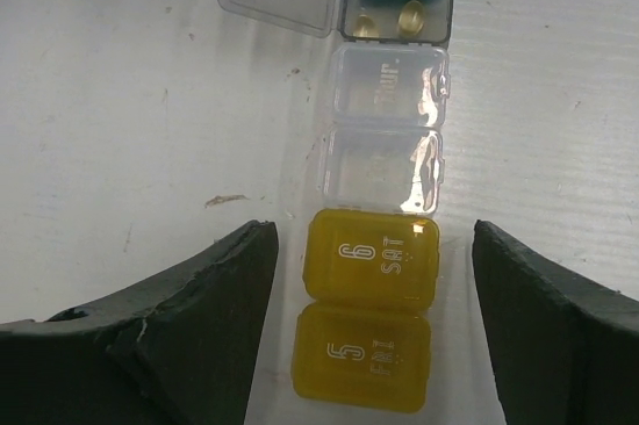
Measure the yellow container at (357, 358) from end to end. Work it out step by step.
Real size ≈ 4.1 cm
Edges: (294, 349), (429, 365)
Apparent size = √((429 - 294)² + (365 - 349)²) = 136 px
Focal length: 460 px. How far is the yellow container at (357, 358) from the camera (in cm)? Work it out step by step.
Depth = focal length · real size / apparent size = 460 · 4.1 / 136 = 13.9 cm
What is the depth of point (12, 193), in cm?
18.2
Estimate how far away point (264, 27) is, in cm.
18.6
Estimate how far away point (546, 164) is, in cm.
16.6
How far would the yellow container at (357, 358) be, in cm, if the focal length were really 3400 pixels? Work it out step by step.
Depth = focal length · real size / apparent size = 3400 · 4.1 / 136 = 102.5 cm
